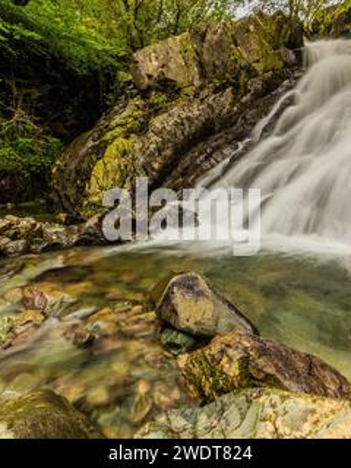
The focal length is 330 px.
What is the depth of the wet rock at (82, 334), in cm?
331.6
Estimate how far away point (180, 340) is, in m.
3.068
